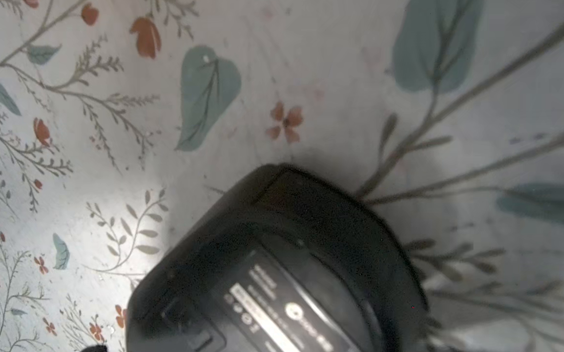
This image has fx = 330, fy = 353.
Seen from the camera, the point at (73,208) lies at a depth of 14.4 cm.
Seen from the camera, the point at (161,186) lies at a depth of 11.6 cm.
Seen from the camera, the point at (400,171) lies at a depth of 8.2 cm.
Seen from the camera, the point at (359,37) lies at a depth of 7.5 cm.
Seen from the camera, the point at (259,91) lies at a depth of 8.9 cm.
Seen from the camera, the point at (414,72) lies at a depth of 7.4 cm.
